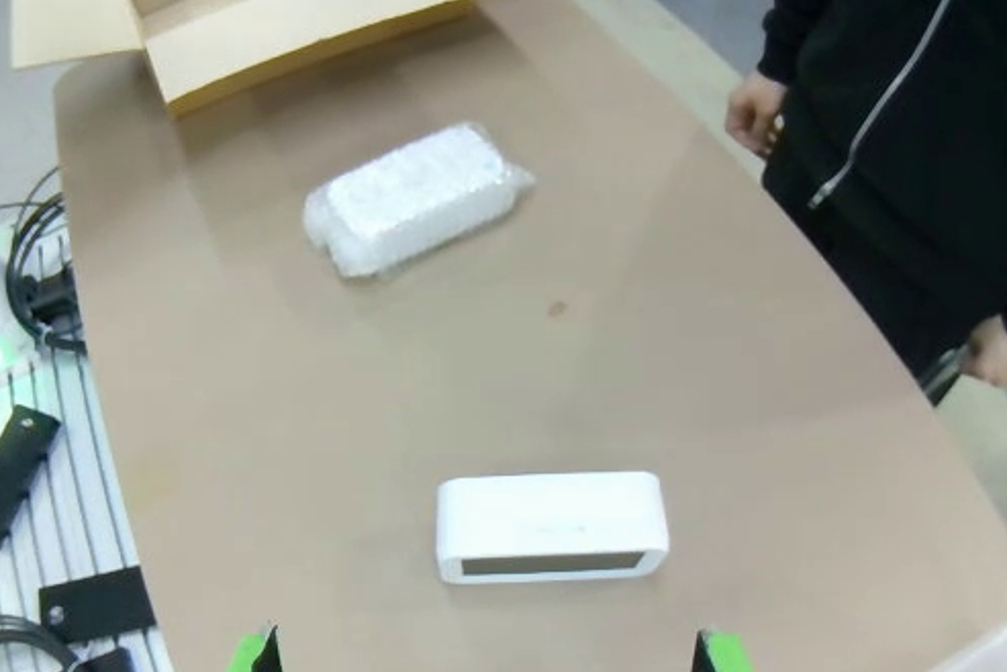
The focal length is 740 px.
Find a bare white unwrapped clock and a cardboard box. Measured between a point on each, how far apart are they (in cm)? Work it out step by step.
Bare white unwrapped clock: at (550, 523), depth ≈ 41.4 cm
Cardboard box: at (315, 23), depth ≈ 57.3 cm
Gap across the image ≈ 44.6 cm
Depth gap = 57.3 - 41.4 = 15.9 cm
Straight-line distance = √(gap across the image² + depth gap²) = √(44.6² + 15.9²) = 47.3 cm
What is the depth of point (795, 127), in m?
0.677
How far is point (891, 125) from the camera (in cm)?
54.0
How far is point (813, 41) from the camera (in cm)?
60.4
